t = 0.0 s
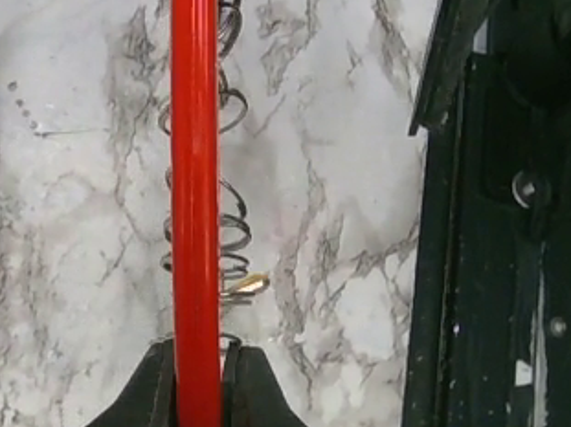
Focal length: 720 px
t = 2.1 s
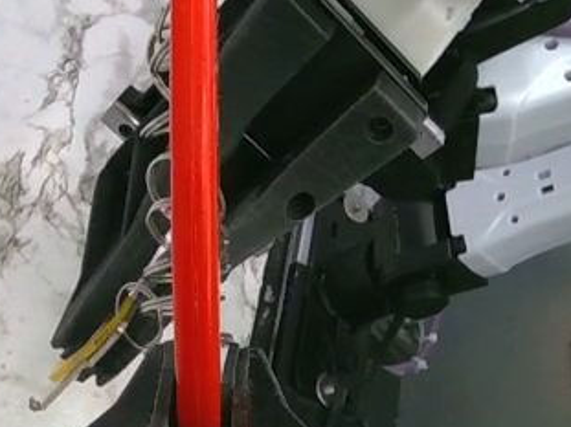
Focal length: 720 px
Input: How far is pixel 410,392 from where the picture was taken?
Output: Around 62.8 centimetres
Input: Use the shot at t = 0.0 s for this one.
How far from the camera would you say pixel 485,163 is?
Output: Around 51.2 centimetres
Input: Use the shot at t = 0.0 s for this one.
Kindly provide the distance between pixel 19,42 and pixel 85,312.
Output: Around 17.2 centimetres
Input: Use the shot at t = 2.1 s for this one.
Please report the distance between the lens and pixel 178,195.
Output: Around 9.5 centimetres
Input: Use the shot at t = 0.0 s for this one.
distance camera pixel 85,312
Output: Around 40.5 centimetres
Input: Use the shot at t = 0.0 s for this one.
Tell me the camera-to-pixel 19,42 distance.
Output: Around 44.1 centimetres
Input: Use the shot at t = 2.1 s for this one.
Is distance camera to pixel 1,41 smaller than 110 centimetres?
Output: Yes
